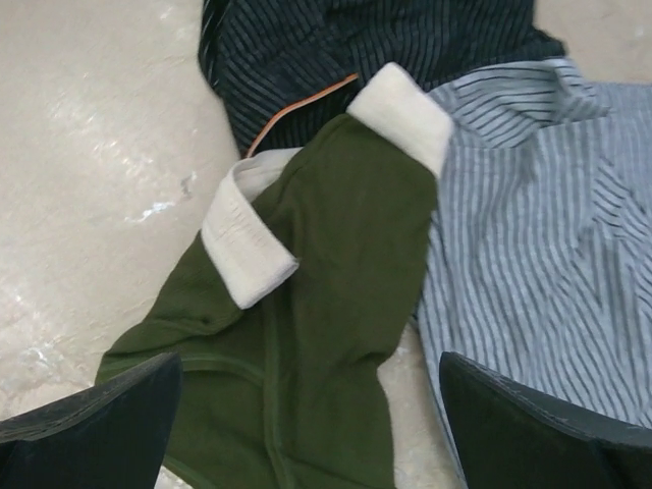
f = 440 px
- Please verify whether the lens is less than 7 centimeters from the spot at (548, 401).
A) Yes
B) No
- B
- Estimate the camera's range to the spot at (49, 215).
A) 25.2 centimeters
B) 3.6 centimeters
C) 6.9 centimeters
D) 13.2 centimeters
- A
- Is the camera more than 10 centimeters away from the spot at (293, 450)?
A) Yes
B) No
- A
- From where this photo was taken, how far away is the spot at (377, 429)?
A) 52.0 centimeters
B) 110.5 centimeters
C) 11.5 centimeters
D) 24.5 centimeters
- D
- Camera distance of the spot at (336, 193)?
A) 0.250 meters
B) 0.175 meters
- A
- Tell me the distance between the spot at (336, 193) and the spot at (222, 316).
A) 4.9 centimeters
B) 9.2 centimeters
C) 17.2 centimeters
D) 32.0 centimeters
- B
